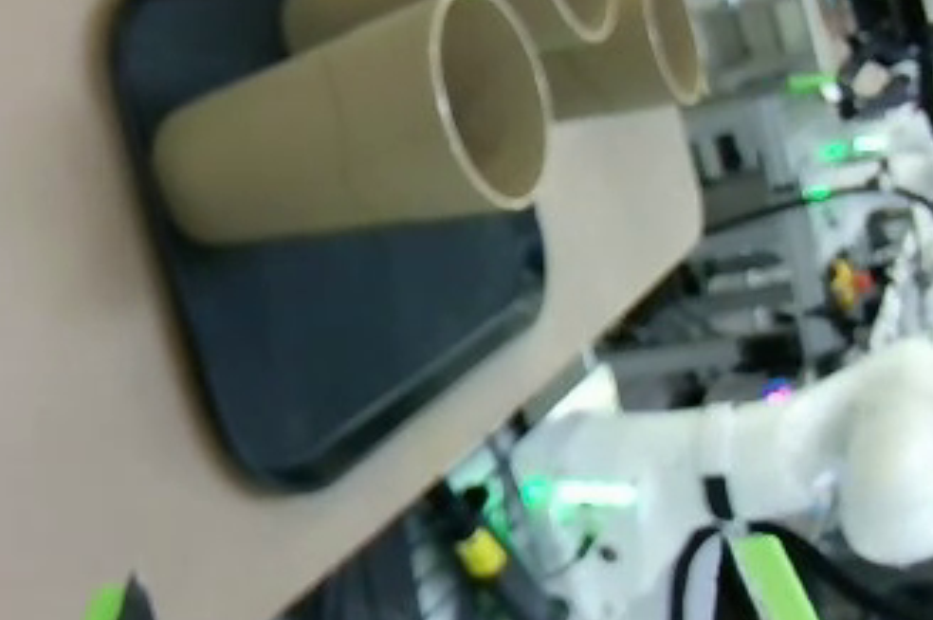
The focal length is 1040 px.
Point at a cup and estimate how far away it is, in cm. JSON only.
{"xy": [405, 120], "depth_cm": 35.6}
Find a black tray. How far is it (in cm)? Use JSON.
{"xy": [325, 339], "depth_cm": 52.2}
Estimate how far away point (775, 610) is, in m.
0.104
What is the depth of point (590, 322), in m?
0.777
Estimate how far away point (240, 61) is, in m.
0.512
